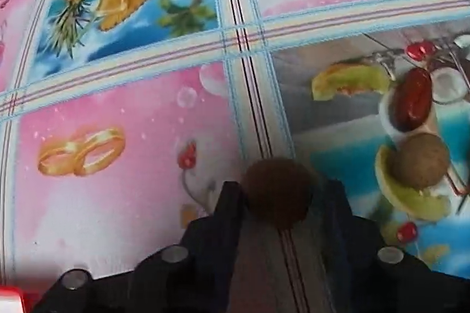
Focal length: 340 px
The distance from the camera to the small round brown fruit at [278, 188] comes out to 11 centimeters.
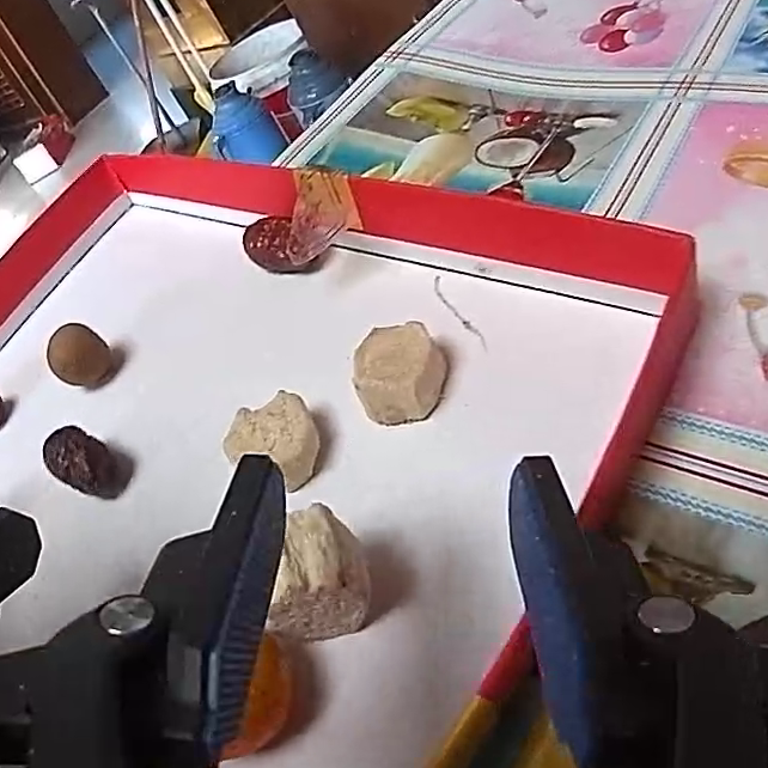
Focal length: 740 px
The distance from the camera to the pale beige chunk at [401, 369] comes out to 18 centimeters.
